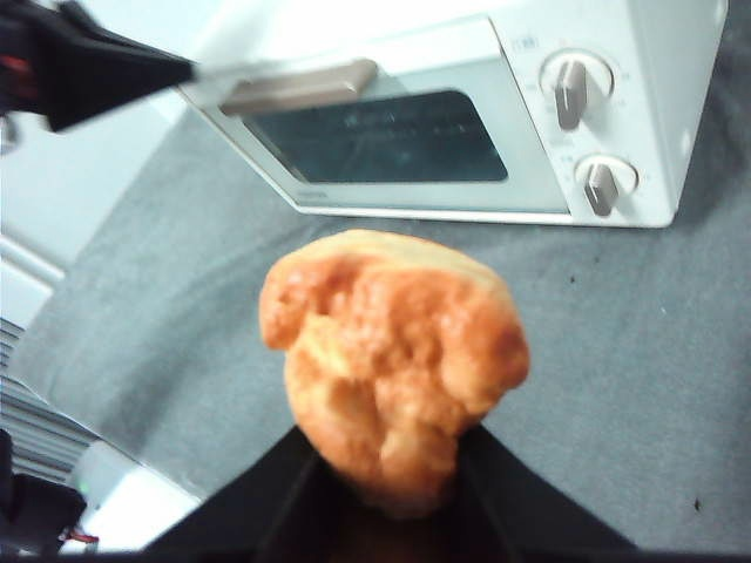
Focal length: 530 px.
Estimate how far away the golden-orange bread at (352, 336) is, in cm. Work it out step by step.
Physical size: about 4.4 cm
Edges: (266, 280), (479, 419)
Size in the image = sqrt((479 - 266)^2 + (419 - 280)^2) = 254 px
Distance = focal length * physical size / size in the image = 530 * 4.4 / 254 = 9.2 cm
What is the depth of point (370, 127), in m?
0.400
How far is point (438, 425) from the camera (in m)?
0.086
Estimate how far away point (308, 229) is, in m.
0.584
